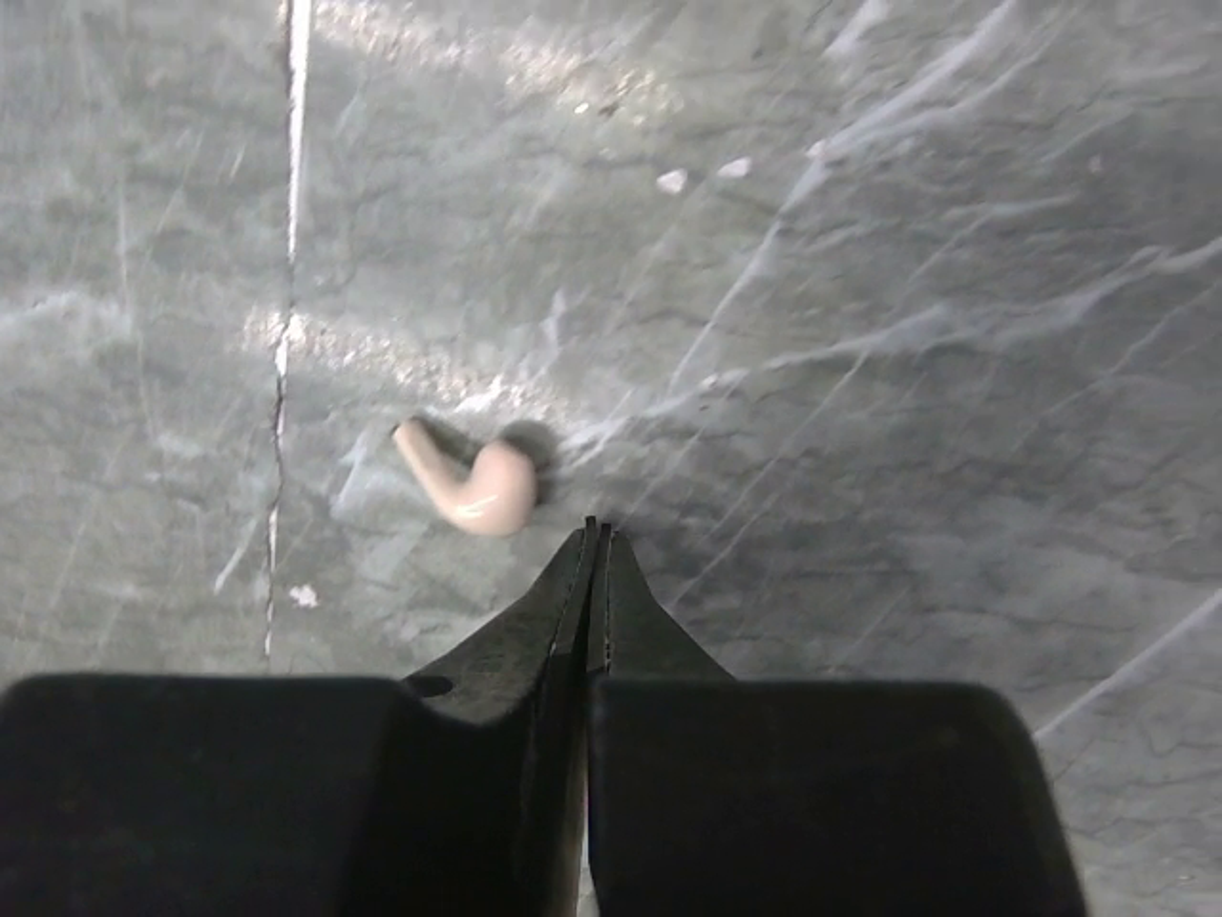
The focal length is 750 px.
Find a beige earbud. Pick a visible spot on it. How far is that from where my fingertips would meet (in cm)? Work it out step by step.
Where the fingertips would meet: at (598, 547), depth ≈ 14.9 cm
Beige earbud: at (493, 501), depth ≈ 14.7 cm
Ahead = object depth - fingertip depth = 14.7 - 14.9 = -0.2 cm
Right of the fingertips ≈ -2.0 cm
Down from the fingertips ≈ -0.9 cm
Straight-line distance = sqrt(ahead^2 + right^2 + down^2) = sqrt((-0.2)^2 + (-2.0)^2 + (-0.9)^2) = 2.2 cm
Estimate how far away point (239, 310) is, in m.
0.15
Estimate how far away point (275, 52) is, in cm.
13.1
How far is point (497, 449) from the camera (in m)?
0.15
